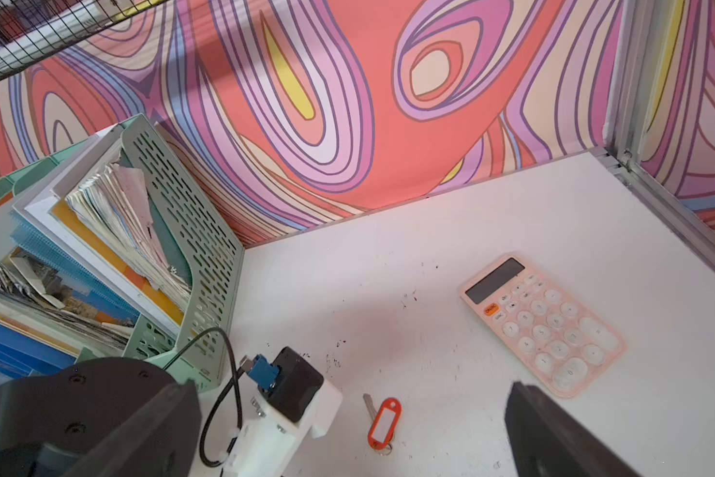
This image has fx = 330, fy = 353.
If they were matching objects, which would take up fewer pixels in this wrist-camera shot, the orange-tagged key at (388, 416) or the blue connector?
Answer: the orange-tagged key
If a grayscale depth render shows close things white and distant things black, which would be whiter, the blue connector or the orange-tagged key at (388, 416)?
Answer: the blue connector
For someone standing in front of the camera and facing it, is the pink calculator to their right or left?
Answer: left
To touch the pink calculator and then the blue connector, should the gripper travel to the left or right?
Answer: left
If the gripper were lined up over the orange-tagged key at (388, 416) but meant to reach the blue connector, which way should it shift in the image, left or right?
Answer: left
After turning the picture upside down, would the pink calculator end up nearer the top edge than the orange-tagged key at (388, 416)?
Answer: no
